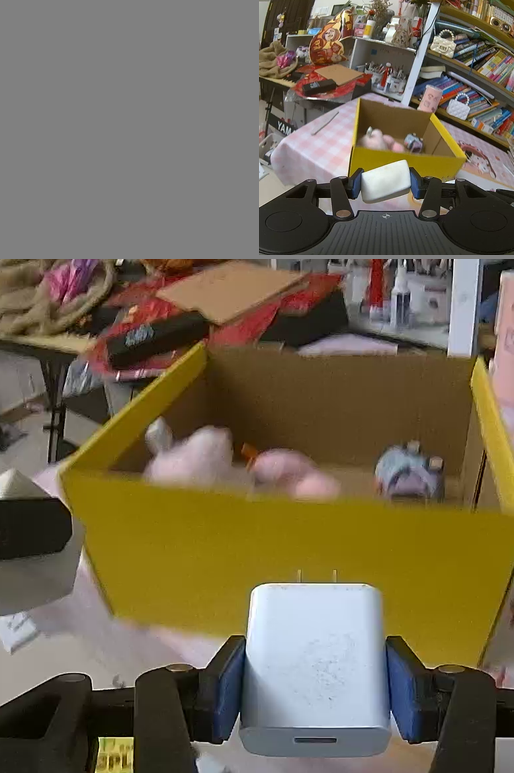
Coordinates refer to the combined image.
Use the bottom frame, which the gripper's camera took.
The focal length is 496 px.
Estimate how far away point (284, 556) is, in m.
0.242
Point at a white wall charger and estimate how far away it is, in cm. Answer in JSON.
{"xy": [314, 673], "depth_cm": 12.0}
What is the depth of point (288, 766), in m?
0.264
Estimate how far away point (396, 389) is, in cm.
39.5
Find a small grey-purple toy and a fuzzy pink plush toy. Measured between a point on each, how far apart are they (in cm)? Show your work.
Small grey-purple toy: pixel (406, 475), depth ≈ 38.0 cm
Fuzzy pink plush toy: pixel (212, 461), depth ≈ 30.3 cm
Offset in the image plane ≈ 13.6 cm
Depth offset = 38.0 - 30.3 = 7.7 cm
Distance = √(offset in the image plane² + depth offset²) = √(13.6² + 7.7²) = 15.6 cm
